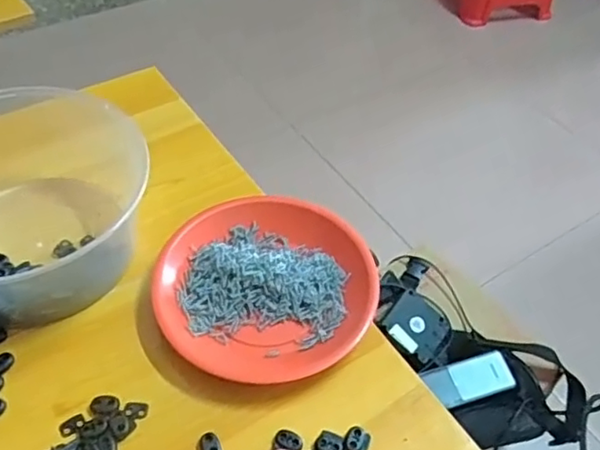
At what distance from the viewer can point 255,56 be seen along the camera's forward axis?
211.7 centimetres

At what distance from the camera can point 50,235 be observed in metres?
0.603

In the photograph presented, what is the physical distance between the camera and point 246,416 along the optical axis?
49.3 centimetres

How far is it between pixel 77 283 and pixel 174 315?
0.286 ft

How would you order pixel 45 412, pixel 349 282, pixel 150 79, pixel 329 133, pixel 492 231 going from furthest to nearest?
pixel 329 133 > pixel 492 231 > pixel 150 79 > pixel 349 282 > pixel 45 412

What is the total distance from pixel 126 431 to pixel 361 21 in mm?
1891

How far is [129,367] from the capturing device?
0.514 m

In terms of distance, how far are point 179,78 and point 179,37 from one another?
13.3 cm

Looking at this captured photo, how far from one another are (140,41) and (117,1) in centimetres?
13.6

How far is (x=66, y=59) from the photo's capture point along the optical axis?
195.3 cm

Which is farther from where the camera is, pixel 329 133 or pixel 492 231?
pixel 329 133

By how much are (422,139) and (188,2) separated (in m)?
0.894

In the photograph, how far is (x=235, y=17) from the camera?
204.8 centimetres

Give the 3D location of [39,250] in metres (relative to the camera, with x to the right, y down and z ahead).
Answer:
(-0.250, 0.025, 0.593)

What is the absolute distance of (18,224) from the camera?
59.9 cm

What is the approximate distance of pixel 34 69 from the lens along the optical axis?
191.8cm

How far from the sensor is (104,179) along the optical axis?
0.626 metres

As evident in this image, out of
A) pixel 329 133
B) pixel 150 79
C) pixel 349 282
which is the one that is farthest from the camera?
pixel 329 133

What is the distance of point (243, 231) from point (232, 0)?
5.327 feet

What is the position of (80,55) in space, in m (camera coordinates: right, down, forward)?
(-0.707, -0.547, 1.971)

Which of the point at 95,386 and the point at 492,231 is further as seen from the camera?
the point at 492,231

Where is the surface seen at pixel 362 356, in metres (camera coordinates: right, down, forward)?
(0.054, 0.113, 0.526)

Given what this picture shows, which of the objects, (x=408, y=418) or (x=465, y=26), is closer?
(x=408, y=418)
